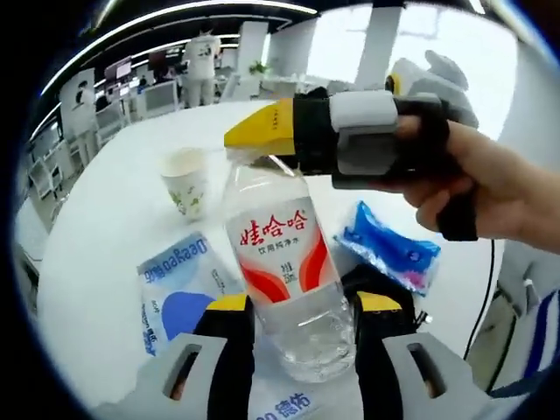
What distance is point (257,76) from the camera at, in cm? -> 261.1cm
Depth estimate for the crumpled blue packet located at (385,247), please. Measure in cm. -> 21.0cm
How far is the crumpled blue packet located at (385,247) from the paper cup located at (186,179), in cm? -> 24.9cm
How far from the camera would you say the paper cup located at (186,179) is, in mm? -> 181mm
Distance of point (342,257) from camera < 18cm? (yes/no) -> No
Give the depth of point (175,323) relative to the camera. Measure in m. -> 0.127m
